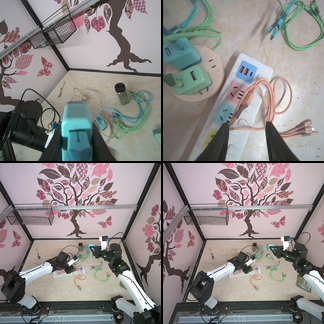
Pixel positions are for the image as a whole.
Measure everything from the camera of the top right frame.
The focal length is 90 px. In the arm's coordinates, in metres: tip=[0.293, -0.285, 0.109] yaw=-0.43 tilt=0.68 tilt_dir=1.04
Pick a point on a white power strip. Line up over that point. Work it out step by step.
White power strip: at (262, 66)
Where the gripper would land: (242, 115)
Offset right in the image ≈ 0.040 m
Offset up in the image ≈ 0.085 m
Image right, in the arm's axes = (cos(yaw), sin(yaw)) = (cos(-0.43), sin(-0.43)) = (0.909, -0.417)
Image up, in the arm's axes = (-sin(yaw), cos(yaw)) = (0.417, 0.909)
Move = offset right × image right + offset up × image up = 0.040 × (0.909, -0.417) + 0.085 × (0.417, 0.909) = (0.072, 0.061) m
Target = tip + move = (0.293, -0.285) + (0.072, 0.061) = (0.365, -0.224) m
Distance to move = √(0.072² + 0.061²) = 0.094 m
Lined up before the move (within 0.02 m)? 0.094 ≥ 0.02, so no
